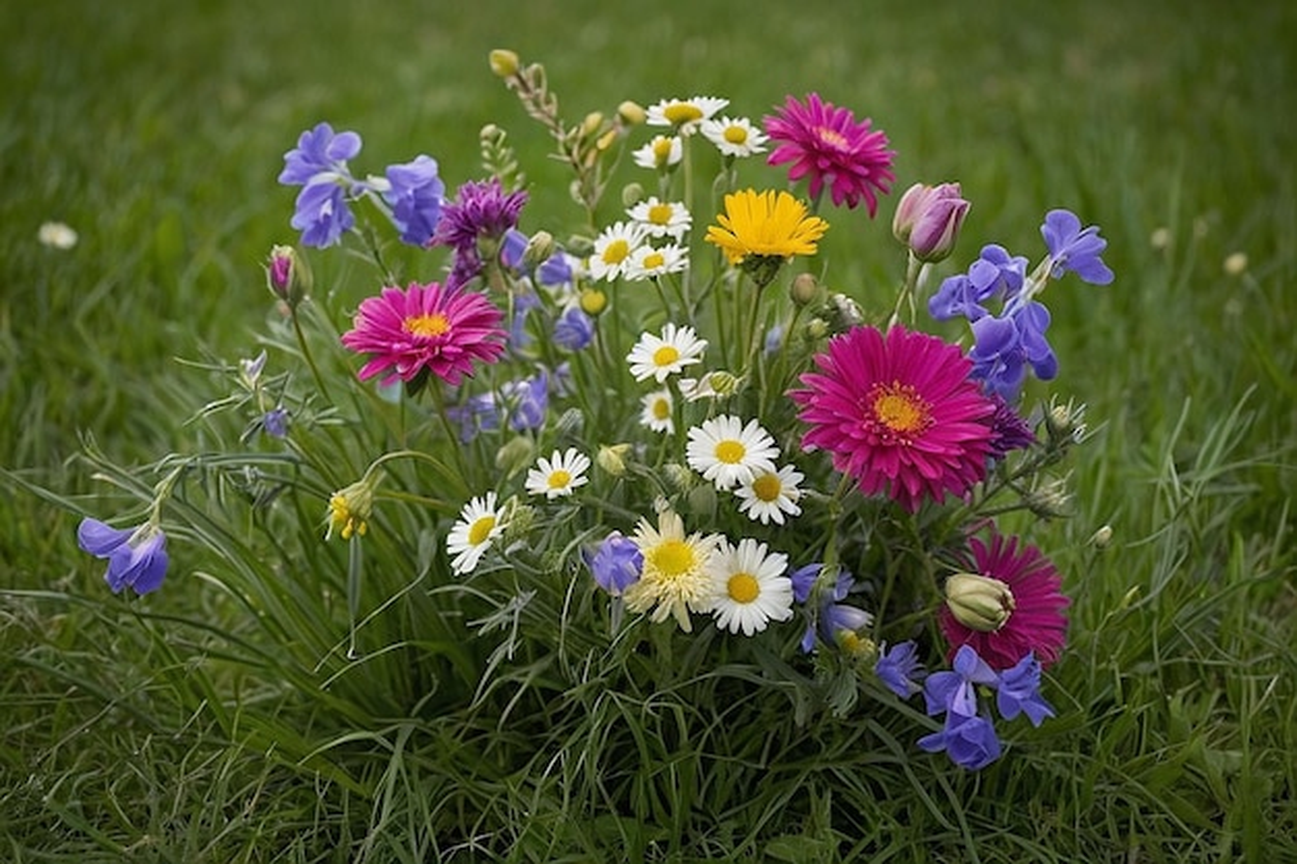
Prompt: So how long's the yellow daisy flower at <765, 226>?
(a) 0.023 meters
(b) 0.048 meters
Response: (b)

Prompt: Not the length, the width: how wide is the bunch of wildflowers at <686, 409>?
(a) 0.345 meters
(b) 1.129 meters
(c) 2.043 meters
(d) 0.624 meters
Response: (a)

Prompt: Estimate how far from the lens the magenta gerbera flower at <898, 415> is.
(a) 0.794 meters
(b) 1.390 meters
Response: (a)

